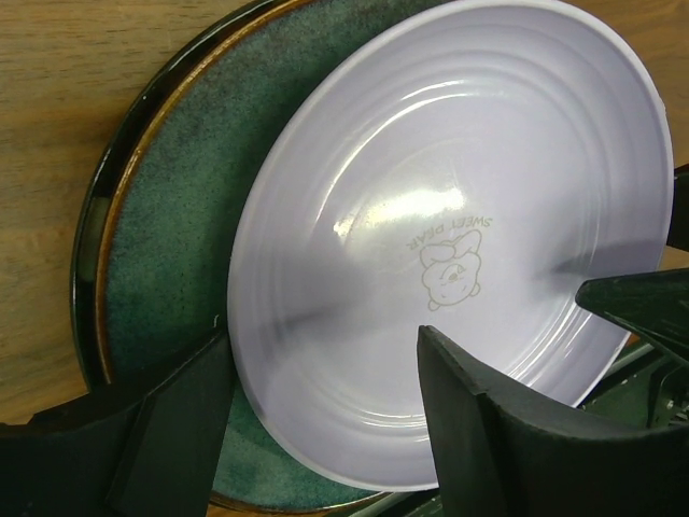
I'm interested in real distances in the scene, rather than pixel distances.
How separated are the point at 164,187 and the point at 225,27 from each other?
0.049 m

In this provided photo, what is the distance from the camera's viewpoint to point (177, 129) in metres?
0.120

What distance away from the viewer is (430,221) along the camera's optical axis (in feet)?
0.562

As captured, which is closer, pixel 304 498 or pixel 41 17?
pixel 41 17

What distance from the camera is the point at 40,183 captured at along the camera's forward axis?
129mm

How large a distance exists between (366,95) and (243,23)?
4.3cm

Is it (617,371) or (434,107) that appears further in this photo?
(617,371)

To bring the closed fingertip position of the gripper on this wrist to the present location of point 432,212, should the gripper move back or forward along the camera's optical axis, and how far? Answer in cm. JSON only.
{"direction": "forward", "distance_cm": 2.2}

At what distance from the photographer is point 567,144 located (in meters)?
0.180

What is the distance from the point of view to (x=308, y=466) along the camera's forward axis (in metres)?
0.162

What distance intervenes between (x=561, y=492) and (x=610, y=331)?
189mm

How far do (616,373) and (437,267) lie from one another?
11.68 inches

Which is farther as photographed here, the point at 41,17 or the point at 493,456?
the point at 41,17

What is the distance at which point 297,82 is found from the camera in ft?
0.435

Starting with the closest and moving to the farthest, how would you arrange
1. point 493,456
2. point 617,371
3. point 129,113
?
point 493,456 → point 129,113 → point 617,371

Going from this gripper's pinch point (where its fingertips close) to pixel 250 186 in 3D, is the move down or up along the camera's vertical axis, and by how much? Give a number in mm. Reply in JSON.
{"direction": "up", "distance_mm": 49}

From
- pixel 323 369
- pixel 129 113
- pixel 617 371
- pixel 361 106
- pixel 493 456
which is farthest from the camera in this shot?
pixel 617 371

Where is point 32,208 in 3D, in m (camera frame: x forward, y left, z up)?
(0.130, 0.100, 0.017)

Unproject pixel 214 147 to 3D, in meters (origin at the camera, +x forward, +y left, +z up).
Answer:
(0.128, 0.042, 0.035)

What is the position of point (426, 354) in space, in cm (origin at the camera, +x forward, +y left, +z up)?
(12.8, -2.3, -2.8)

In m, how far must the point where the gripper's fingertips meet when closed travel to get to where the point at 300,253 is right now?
0.029

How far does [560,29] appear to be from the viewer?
139 millimetres

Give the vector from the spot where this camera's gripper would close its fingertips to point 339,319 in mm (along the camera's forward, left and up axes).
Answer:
(19, -3, 2)

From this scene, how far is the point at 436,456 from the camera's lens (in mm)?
116

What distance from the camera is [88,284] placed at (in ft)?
0.393

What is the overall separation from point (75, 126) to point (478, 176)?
0.145 metres

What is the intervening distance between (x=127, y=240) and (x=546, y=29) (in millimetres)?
150
